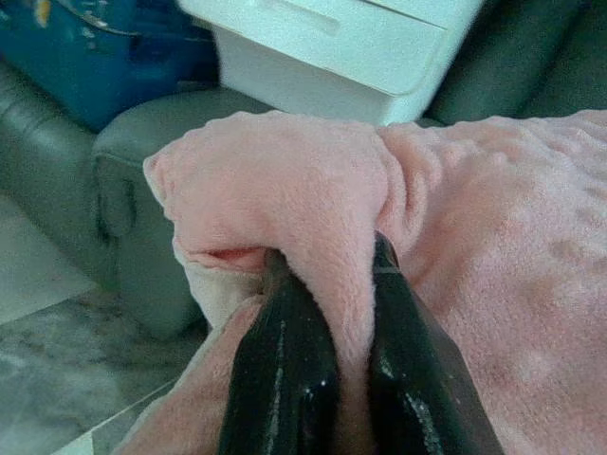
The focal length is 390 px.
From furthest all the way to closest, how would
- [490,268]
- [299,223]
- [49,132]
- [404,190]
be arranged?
[49,132], [404,190], [490,268], [299,223]

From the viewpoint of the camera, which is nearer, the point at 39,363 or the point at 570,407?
the point at 570,407

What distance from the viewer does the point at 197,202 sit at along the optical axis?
0.332ft

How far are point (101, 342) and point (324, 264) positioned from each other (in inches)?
37.49

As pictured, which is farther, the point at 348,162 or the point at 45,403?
the point at 45,403

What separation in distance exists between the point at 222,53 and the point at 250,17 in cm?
12.0

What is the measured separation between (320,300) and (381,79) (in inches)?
17.70

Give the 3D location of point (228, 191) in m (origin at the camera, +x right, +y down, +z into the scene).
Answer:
(-0.019, -0.009, 0.092)

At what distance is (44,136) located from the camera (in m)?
0.65

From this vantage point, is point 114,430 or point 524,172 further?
point 114,430

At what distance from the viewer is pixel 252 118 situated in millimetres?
128

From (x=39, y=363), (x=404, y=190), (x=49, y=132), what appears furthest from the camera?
(x=39, y=363)

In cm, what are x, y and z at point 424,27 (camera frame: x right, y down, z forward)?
(13.0, -22.4, 43.1)

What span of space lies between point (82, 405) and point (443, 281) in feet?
2.92

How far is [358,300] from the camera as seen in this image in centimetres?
6.2

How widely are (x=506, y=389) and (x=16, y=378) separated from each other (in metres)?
0.96

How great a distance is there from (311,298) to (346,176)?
28mm

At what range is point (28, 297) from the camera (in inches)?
34.69

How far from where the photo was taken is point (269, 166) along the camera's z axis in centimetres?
8.9

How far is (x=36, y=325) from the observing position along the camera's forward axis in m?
0.85

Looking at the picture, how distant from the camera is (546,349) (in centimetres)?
8.0

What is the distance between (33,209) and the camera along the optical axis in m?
0.80

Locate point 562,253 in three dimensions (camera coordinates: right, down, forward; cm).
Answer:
(6.3, 0.6, 9.6)
